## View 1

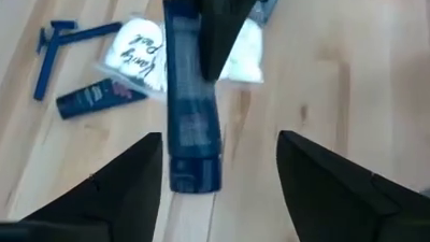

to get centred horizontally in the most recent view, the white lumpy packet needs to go right.
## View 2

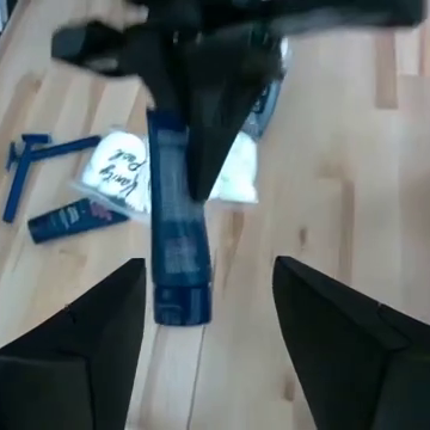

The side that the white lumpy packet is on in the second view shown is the left.
